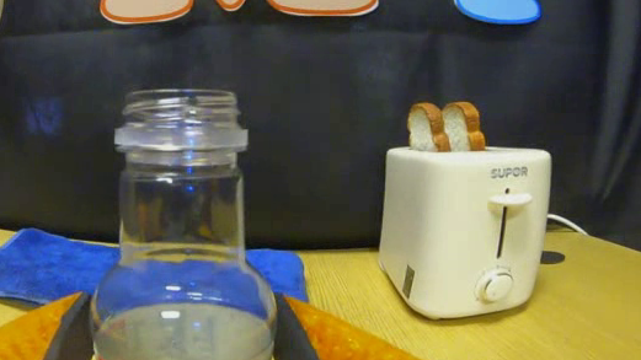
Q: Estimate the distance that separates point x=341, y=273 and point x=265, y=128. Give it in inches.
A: 9.0 inches
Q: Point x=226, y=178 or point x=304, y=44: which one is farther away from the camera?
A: point x=304, y=44
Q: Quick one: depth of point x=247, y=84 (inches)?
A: 17.8 inches
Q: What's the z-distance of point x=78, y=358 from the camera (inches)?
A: 3.6 inches
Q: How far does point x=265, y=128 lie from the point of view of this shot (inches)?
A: 18.5 inches
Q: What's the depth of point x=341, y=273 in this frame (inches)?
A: 17.4 inches
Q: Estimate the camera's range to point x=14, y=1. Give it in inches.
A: 13.1 inches
